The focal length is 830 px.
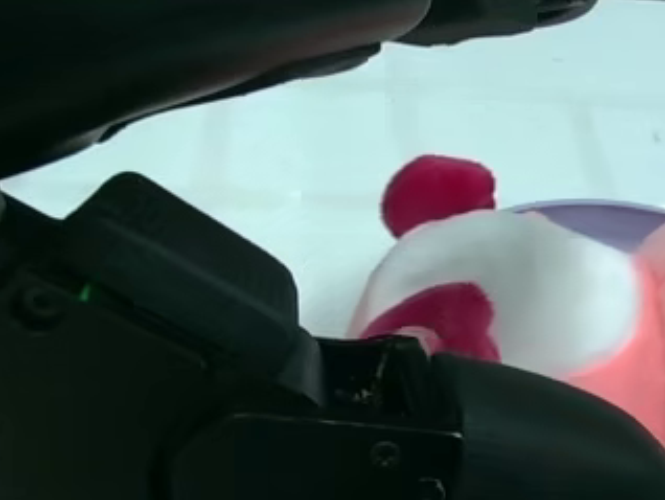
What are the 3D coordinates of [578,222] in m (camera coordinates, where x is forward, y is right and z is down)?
(0.327, 0.100, -0.011)

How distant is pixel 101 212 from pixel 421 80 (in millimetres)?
354

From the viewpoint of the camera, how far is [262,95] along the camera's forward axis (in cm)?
42.3

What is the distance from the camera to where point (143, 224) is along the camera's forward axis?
107 mm

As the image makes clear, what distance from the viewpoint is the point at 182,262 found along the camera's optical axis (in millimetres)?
107

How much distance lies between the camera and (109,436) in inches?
3.93

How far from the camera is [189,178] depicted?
37.4 cm

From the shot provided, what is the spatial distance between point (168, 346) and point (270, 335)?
0.02 m

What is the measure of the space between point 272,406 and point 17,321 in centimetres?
3.1

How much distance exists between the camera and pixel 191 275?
10.7 cm

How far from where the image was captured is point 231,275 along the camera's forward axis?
113 millimetres

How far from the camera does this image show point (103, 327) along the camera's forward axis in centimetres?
9.6

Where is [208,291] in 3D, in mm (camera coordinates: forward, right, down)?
(107, -15, 5)

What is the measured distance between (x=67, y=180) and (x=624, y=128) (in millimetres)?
269

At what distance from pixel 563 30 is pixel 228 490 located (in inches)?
17.40

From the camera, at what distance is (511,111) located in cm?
42.2

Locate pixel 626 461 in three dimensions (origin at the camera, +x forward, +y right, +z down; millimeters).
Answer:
(123, 45, 33)
